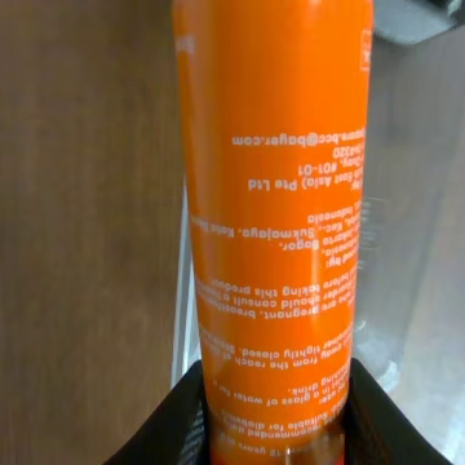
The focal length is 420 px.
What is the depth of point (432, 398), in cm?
27.0
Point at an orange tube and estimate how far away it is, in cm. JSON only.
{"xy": [273, 53], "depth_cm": 5.5}
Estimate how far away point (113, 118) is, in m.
0.221
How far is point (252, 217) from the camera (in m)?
0.061
